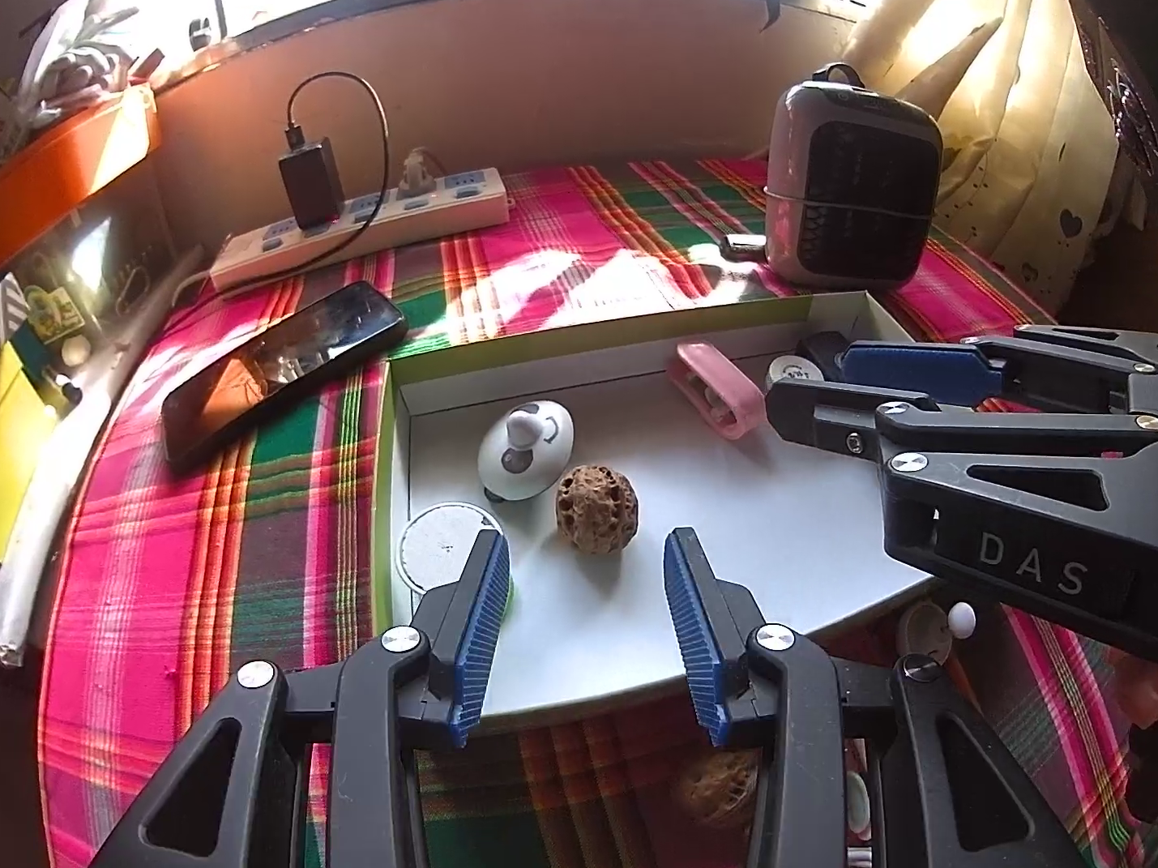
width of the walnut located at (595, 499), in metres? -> ~0.028 metres
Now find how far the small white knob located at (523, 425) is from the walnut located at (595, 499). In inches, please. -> ~1.6 inches
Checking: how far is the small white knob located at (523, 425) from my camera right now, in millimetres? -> ~182 millimetres
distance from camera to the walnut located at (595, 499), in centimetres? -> ~16.0 centimetres
